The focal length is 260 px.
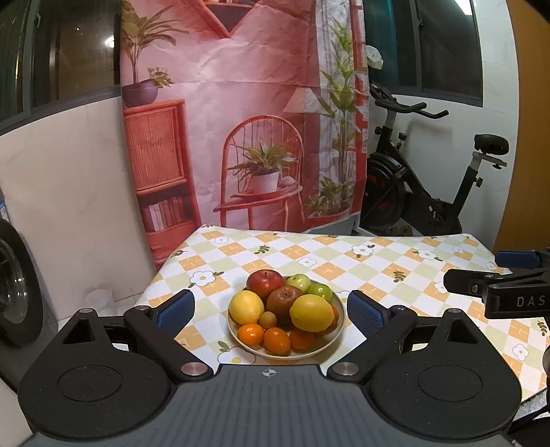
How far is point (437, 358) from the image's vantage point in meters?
0.055

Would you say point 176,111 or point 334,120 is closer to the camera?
point 176,111

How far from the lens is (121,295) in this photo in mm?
1164

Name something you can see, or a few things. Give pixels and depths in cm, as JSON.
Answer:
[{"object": "printed pink backdrop", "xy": [240, 113], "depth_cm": 90.9}, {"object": "beige bowl", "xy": [332, 337], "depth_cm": 36.5}, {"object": "exercise bike", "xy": [414, 184], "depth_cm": 130.3}]

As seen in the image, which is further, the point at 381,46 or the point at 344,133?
the point at 381,46

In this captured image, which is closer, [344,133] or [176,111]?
[176,111]

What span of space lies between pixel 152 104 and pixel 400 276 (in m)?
0.877

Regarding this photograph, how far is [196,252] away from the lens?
25.27 inches

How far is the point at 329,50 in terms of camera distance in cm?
100.5

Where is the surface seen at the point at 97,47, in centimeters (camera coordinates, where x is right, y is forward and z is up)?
(-81.8, 76.7, 87.7)

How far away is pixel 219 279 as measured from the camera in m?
0.538

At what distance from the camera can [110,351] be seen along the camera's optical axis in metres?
0.060

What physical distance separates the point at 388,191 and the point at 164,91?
1.311 metres

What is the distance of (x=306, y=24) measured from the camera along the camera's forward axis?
881mm

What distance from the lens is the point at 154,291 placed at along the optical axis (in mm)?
499

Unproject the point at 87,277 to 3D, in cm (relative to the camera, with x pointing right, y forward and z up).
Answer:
(-91.3, 104.0, -22.4)

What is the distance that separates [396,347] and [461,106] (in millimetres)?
1695

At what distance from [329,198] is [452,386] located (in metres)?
1.370
